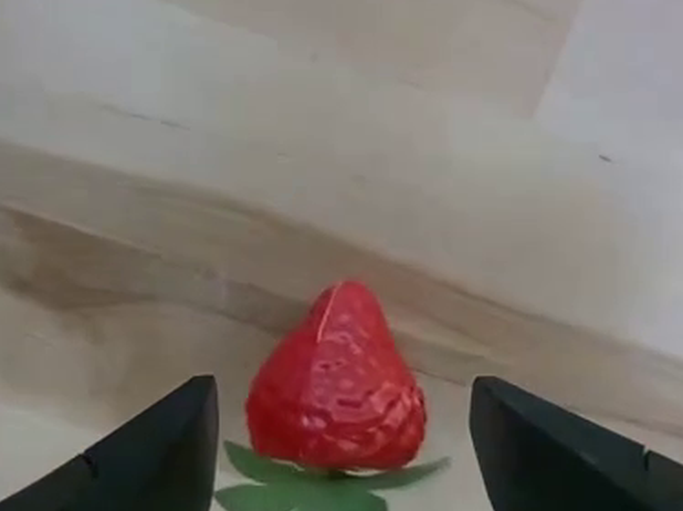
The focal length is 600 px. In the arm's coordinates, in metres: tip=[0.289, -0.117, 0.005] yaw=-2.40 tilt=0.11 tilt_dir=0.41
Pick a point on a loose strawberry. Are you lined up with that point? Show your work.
Loose strawberry: pixel (336, 385)
Where the gripper would land: (362, 402)
Gap right in the image: about -0.004 m
Gap up in the image: about 0.008 m
Image right, in the arm's axes = (cos(yaw), sin(yaw)) = (cos(-2.40), sin(-2.40)) = (-0.737, -0.675)
Image up, in the arm's axes = (-sin(yaw), cos(yaw)) = (0.675, -0.737)
Move = gap right * image right + gap up * image up = -0.004 * (-0.737, -0.675) + 0.008 * (0.675, -0.737) = (0.008, -0.003) m
New position = tip + move = (0.289, -0.117) + (0.008, -0.003) = (0.297, -0.120) m
Length of the move = sqrt(0.008^2 + (-0.003)^2) = 0.009 m
Lined up (within 0.02 m)? 0.009 < 0.02, so yes
